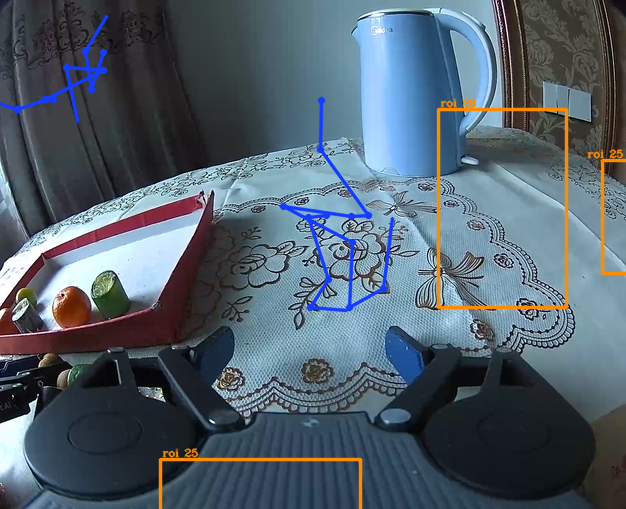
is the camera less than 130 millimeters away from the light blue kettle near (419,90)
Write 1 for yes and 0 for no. 0
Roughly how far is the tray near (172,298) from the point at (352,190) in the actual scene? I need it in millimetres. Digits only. 238
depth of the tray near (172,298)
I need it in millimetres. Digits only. 192
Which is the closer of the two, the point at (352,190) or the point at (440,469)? point at (440,469)
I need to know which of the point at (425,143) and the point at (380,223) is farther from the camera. point at (425,143)
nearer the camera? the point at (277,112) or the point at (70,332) point at (70,332)
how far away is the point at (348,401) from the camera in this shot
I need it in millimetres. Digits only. 139
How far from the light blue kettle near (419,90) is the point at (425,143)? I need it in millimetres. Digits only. 69
